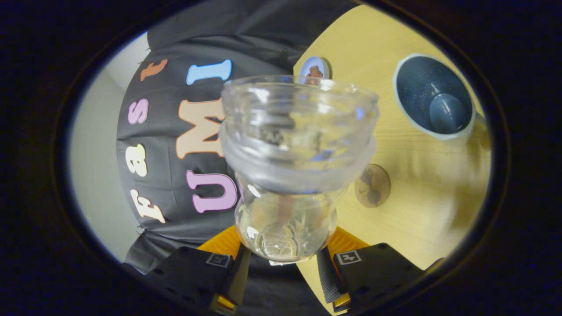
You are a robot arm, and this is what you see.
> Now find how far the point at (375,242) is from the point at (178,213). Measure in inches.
42.0
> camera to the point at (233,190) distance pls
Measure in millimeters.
775
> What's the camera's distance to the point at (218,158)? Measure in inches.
28.4
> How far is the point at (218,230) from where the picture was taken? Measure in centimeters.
79.6
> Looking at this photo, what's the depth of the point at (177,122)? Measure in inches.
24.6
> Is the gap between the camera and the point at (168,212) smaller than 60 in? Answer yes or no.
yes
